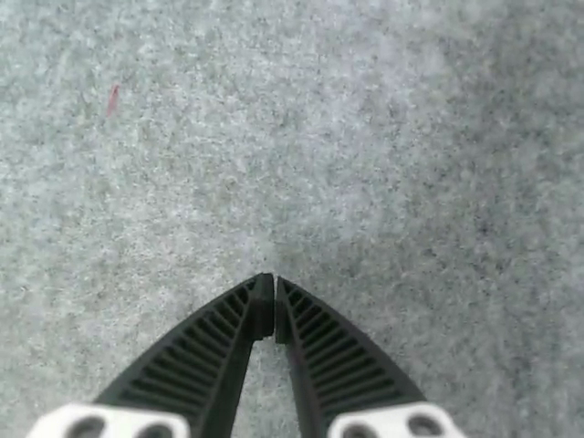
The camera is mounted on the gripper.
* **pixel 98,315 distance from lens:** 14.1 cm.
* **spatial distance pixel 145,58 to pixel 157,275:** 7.8 cm.
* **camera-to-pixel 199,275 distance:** 14.0 cm.
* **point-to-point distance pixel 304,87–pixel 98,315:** 10.6 cm.
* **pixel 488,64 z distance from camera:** 14.4 cm.
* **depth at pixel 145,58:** 14.9 cm.
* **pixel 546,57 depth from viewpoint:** 14.4 cm.
